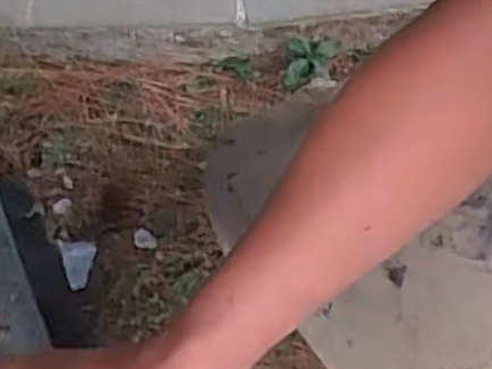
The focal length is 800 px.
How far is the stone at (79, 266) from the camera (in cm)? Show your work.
Opposite edges: (76, 241), (76, 291)
Real size ≈ 4.6 cm
Size in pixels = 291 - 241 = 50 px
Distance = focal length · real size / size in pixels = 800 · 4.6 / 50 = 73.6 cm
